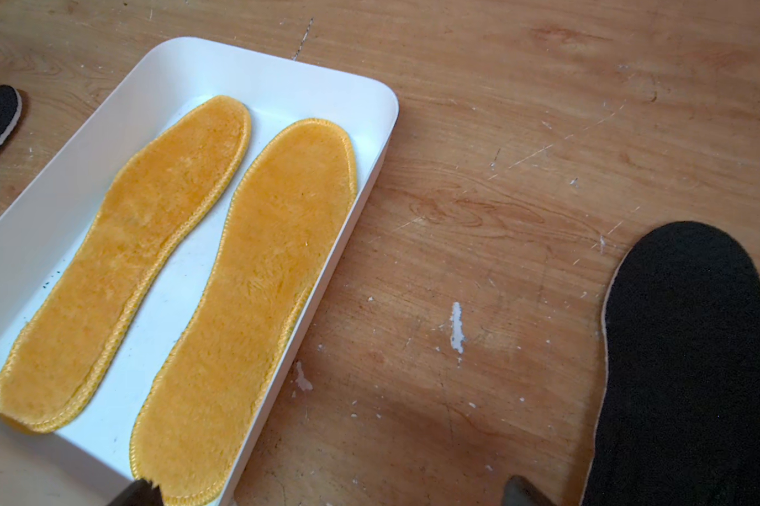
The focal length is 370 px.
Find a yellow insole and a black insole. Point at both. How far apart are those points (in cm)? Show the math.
Yellow insole: at (168, 185), depth ≈ 25.1 cm
Black insole: at (679, 495), depth ≈ 16.4 cm
Offset across the image ≈ 30.3 cm
Depth offset = 25.1 - 16.4 = 8.7 cm
Distance = √(offset across the image² + depth offset²) = √(30.3² + 8.7²) = 31.5 cm
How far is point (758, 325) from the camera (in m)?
0.191
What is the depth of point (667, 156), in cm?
24.7
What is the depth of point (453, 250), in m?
0.229
